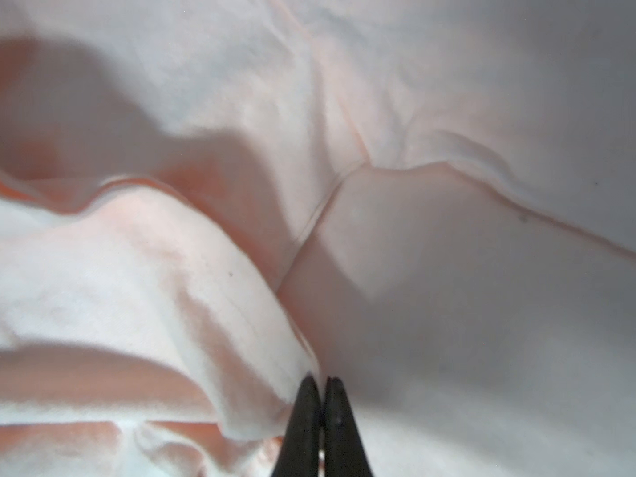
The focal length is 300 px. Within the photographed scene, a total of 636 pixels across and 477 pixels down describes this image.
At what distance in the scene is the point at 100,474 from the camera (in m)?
0.105

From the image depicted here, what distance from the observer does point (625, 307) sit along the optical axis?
9.8 cm

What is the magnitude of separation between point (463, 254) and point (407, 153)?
0.125 ft

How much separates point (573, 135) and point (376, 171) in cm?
6.5

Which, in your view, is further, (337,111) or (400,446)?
(400,446)

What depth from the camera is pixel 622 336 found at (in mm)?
99

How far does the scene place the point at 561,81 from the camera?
0.094 m

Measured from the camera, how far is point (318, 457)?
0.066m

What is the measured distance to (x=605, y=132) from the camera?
0.094 m

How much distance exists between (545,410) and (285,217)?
10.9cm

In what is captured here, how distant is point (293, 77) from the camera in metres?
0.089

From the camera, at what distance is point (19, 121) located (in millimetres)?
93

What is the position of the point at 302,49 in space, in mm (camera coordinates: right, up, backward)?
(-4, 53, -87)

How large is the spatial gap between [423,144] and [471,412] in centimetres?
9.0

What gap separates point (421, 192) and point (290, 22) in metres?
0.065

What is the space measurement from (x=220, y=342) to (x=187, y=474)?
4.5cm

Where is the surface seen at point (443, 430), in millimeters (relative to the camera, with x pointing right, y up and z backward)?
(45, -65, -110)

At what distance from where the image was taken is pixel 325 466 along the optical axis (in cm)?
6.4

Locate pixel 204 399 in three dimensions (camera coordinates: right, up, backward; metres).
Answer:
(-0.036, -0.048, -0.098)
